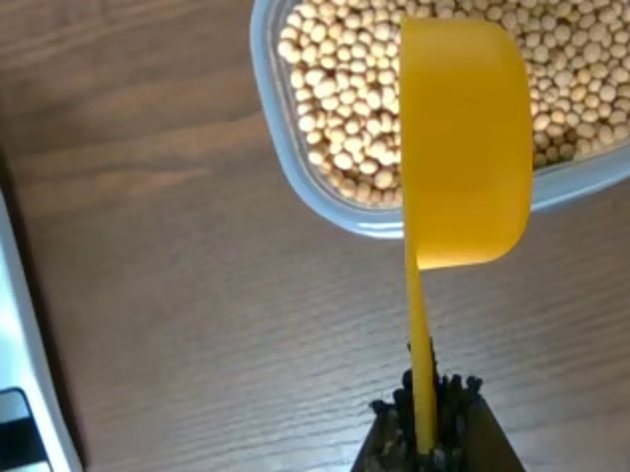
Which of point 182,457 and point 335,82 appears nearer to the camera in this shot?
point 335,82

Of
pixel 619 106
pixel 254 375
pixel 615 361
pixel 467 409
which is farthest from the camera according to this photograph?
pixel 254 375

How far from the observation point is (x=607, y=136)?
0.236m

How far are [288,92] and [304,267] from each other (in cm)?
9.9

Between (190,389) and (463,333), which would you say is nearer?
(463,333)

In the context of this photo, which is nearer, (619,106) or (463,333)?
(619,106)

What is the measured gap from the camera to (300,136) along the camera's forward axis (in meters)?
0.249

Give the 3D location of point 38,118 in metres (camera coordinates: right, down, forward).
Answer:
(-0.135, -0.059, 0.344)

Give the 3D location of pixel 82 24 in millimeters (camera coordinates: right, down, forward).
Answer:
(-113, -105, 338)

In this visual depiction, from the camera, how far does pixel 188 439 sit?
334 mm

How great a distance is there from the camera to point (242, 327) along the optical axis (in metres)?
0.326

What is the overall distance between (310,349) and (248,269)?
4.9 centimetres

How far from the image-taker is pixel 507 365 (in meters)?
0.299

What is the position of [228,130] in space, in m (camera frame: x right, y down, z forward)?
(-0.041, -0.052, 0.324)

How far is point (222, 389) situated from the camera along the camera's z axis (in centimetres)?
32.9

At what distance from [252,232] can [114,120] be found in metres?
0.088

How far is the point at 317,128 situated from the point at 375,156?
0.081ft

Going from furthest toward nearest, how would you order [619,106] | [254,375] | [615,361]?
1. [254,375]
2. [615,361]
3. [619,106]

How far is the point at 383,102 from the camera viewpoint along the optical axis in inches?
9.91

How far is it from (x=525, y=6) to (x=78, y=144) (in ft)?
0.736

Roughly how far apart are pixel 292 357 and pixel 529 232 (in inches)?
5.09

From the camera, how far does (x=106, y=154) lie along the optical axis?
33.7 centimetres

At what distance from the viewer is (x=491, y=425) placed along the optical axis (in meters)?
0.080
